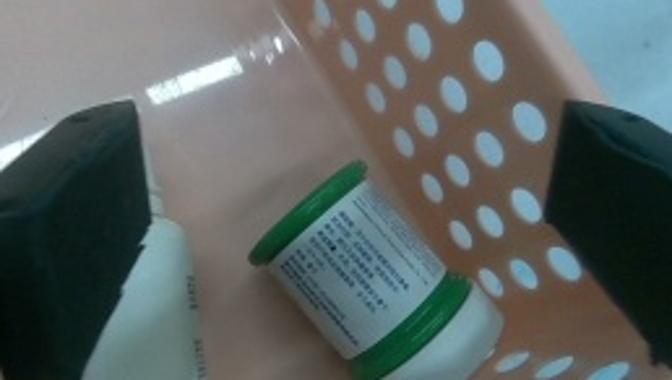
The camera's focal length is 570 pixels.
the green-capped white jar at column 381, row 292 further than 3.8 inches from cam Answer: yep
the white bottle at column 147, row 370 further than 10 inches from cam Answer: nope
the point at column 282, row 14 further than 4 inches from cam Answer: yep
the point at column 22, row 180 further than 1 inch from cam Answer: yep
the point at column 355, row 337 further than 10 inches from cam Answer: nope
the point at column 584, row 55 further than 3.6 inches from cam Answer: yep
